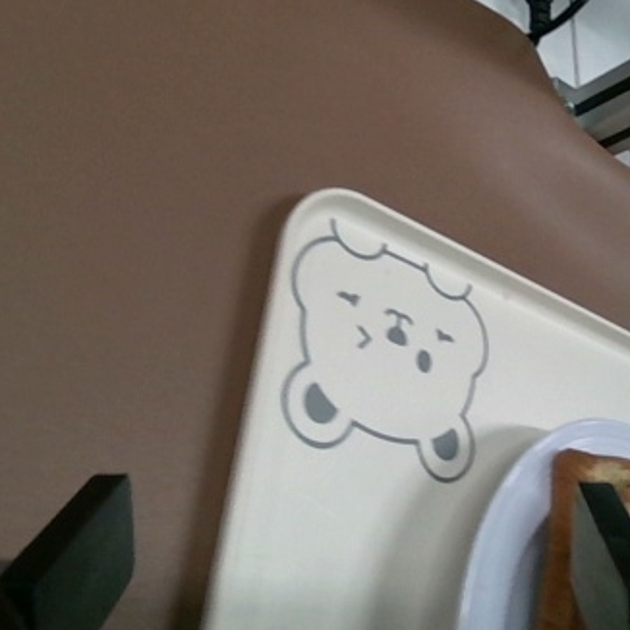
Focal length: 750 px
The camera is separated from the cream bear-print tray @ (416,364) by thirty-five centimetres.
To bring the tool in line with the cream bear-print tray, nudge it right.
